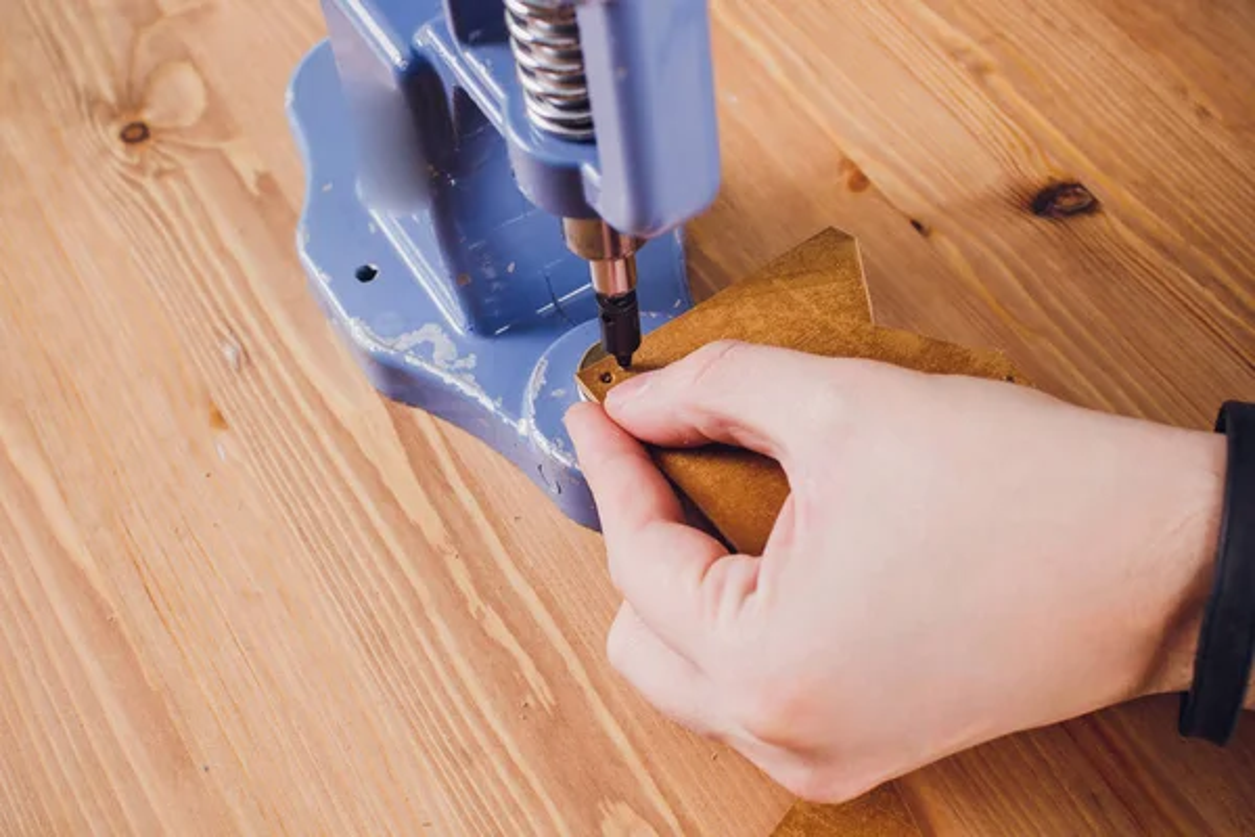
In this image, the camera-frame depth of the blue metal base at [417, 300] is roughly 20.0 inches.
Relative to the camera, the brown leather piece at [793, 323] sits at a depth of 18.1 inches.
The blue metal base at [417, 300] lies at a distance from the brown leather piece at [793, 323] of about 4.1 inches.
